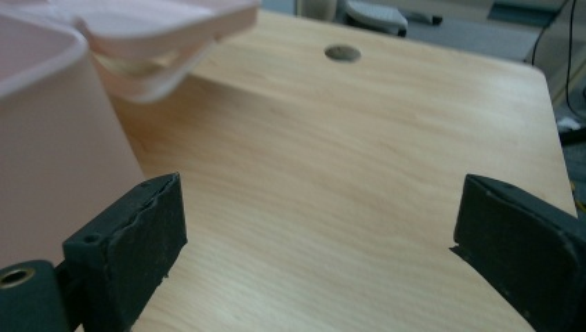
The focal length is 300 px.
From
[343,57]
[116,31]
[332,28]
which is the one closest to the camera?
[116,31]

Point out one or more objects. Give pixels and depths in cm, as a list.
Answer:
- box wall (55, 125): 14.6 cm

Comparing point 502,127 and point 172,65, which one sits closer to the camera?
point 172,65

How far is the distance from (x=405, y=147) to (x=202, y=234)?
0.643ft

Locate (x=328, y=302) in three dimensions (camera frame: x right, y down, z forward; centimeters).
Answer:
(2.2, 8.4, 18.5)

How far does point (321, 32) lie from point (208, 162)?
11.91 inches

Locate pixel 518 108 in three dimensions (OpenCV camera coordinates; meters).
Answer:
(0.252, -0.064, 0.332)

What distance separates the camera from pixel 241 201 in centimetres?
23.6

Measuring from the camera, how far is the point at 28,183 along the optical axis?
14.4 cm

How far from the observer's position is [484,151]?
0.926 ft

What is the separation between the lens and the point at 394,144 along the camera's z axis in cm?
28.6

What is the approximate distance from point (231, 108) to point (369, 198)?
17.1cm

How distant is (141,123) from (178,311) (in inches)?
7.56

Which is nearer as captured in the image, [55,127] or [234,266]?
[55,127]

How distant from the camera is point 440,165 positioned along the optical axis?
0.27 m

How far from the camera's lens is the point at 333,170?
0.26 m

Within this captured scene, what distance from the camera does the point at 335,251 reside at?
209mm

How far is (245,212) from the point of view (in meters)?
0.23
